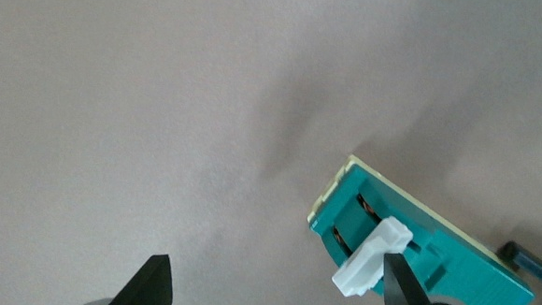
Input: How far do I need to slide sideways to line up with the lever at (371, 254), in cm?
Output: 4.2 centimeters right
